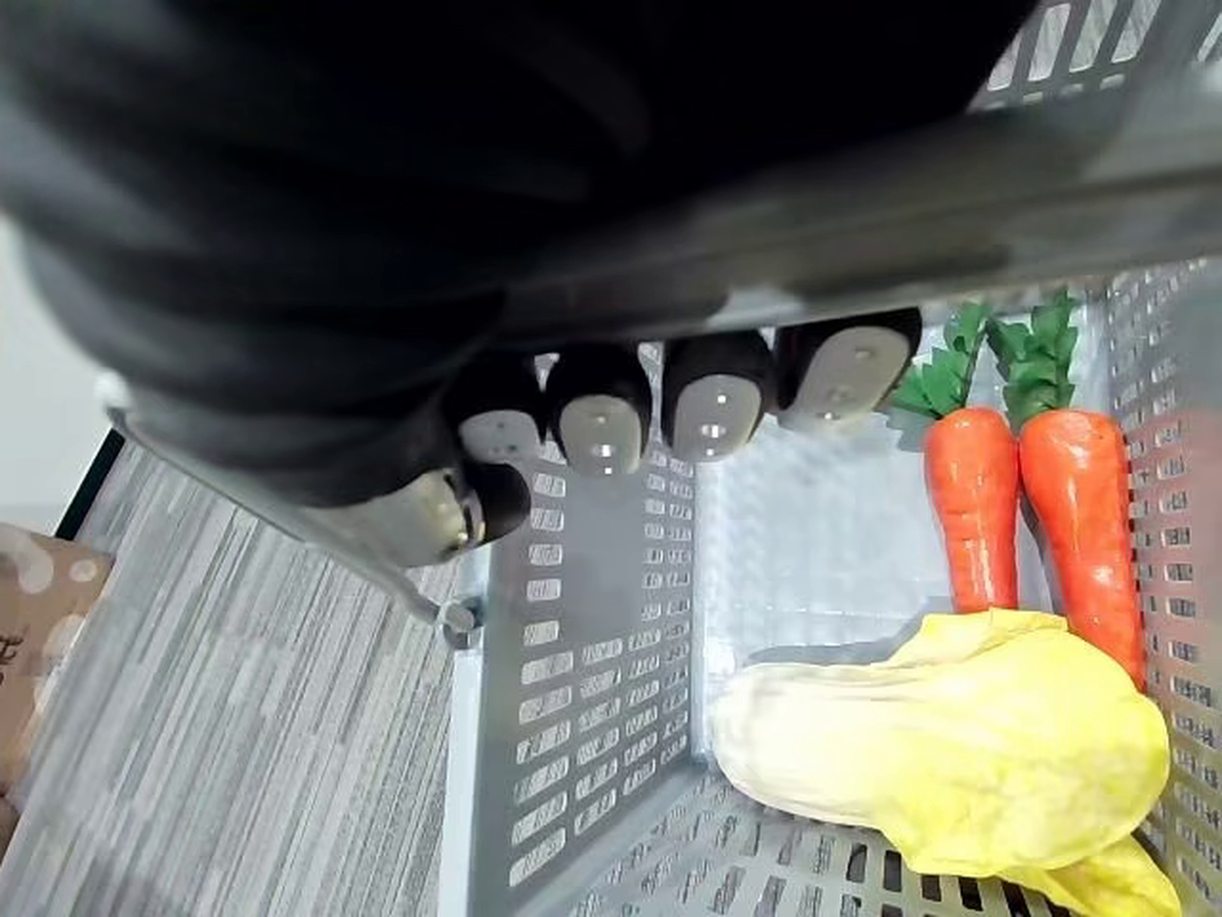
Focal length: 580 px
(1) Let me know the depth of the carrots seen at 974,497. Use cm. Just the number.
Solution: 28.5
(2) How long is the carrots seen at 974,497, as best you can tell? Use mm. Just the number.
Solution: 101
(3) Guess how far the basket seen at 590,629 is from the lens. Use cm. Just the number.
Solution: 24.4
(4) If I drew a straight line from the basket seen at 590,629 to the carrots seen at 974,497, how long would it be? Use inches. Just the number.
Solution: 7.9
